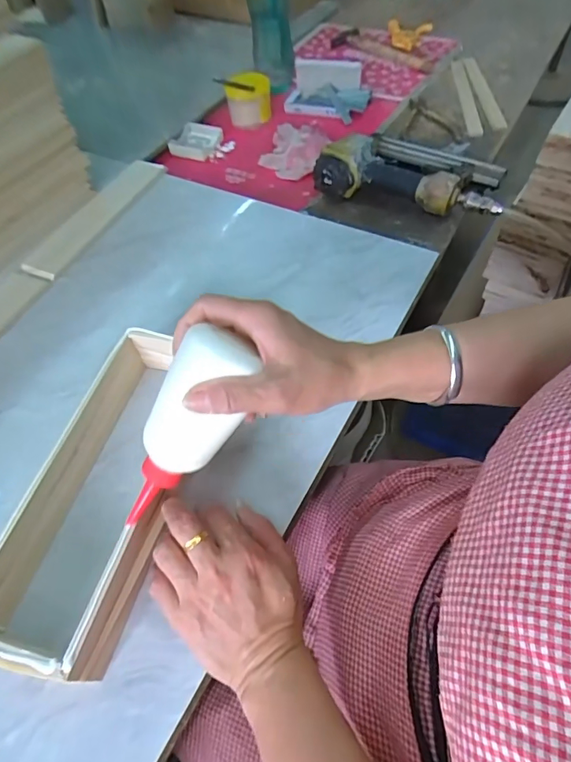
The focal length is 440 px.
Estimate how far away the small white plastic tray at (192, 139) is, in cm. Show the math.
Edge pixels: (168, 142), (222, 142)
Physical span ≈ 9.5 cm
Span in the image = 222 − 168 = 54 px
Distance from the camera = focal length × physical span / span in the image = 440 × 9.5 / 54 = 77.4 cm
